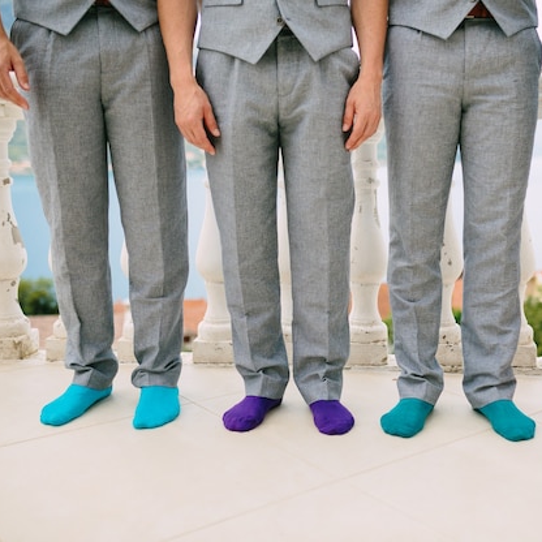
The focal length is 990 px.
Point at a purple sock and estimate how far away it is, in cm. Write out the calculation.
Location: (248, 413)
Edges: (224, 425), (279, 399)
Span in pixels = √((279 - 224)² + (425 - 399)²) = 61 px
Real span ≈ 15.7 cm
Distance from the camera = focal length · real span / span in pixels = 990 · 15.7 / 61 = 254.8 cm
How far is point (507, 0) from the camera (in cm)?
239.7
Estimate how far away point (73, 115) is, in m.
2.461
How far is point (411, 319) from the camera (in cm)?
259.3
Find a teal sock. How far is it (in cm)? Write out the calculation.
Location: (72, 404)
Edges: (39, 421), (112, 387)
Span in pixels = √((112 - 39)² + (421 - 387)²) = 81 px
Real span ≈ 21.3 cm
Distance from the camera = focal length · real span / span in pixels = 990 · 21.3 / 81 = 260.3 cm
